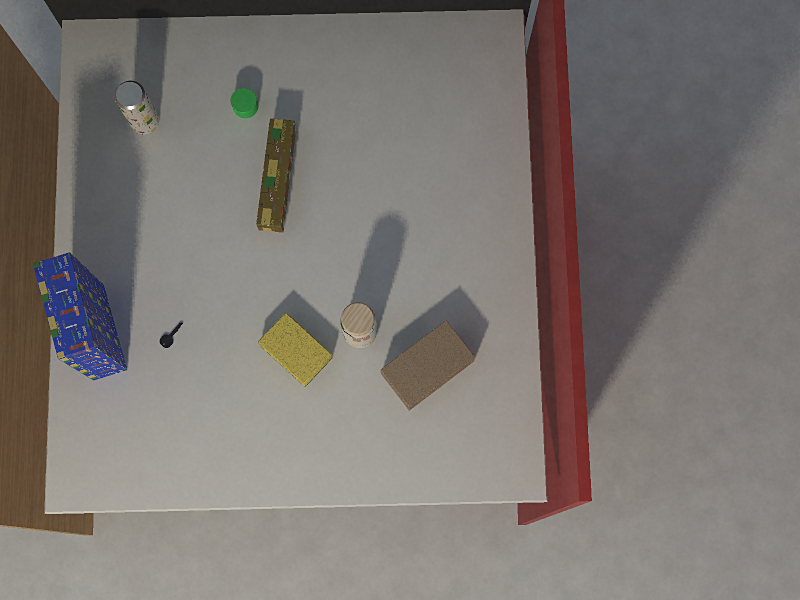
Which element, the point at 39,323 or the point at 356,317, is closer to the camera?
the point at 356,317

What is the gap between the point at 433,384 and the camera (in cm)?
212.2

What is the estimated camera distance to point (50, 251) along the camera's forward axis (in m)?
2.68

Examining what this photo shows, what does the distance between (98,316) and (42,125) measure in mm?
752

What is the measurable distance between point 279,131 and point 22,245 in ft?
2.05

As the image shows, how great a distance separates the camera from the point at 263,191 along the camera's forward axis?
7.230ft

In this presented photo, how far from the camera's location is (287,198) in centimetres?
224.1

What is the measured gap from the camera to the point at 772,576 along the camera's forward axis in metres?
2.97

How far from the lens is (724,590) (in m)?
2.96

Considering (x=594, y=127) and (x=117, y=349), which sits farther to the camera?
(x=594, y=127)

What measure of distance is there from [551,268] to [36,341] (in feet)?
3.54

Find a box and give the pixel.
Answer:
[79,317]

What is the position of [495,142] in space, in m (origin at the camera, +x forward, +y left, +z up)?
(2.266, -0.173, 0.286)

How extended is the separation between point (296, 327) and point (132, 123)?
0.47 metres

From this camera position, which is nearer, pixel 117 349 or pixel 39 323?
pixel 117 349

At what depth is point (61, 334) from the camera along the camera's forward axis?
195.7cm

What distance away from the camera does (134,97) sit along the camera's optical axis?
7.033 ft

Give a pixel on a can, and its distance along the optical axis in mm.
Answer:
[136, 107], 2144 mm

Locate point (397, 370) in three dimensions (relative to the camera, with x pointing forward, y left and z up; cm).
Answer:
(212.7, 0.4, -12.0)
